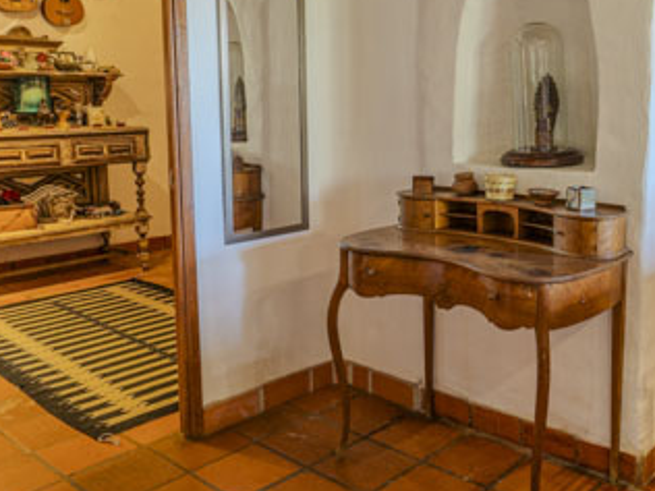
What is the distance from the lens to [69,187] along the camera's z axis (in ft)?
17.5

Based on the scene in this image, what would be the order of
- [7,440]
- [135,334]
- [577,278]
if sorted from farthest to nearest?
1. [135,334]
2. [7,440]
3. [577,278]

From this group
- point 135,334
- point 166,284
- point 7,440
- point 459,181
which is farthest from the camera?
point 166,284

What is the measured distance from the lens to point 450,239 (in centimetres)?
239

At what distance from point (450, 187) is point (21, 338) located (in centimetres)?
256

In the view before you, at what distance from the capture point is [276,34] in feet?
9.32

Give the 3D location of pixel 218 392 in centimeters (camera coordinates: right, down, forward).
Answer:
(-39, 55, 289)

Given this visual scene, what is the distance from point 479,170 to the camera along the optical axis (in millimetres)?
2579

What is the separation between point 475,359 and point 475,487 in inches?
18.9

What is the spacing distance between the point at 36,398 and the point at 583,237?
2410mm

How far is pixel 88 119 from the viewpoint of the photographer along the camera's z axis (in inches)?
203

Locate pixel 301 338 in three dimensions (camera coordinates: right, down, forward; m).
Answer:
(-0.09, 0.38, 3.11)

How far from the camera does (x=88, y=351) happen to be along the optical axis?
3.82 m

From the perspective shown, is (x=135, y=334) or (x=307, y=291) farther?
(x=135, y=334)

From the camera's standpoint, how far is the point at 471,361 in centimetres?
269

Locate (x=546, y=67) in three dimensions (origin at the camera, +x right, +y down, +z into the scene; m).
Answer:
(0.83, -0.67, 2.54)

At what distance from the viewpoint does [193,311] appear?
9.06 feet

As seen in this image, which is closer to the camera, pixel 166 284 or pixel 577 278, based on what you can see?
pixel 577 278

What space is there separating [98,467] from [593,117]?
2.16 m

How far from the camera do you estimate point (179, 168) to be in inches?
103

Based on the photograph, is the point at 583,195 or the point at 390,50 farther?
the point at 390,50

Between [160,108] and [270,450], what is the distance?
372 cm

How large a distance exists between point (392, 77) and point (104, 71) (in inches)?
118
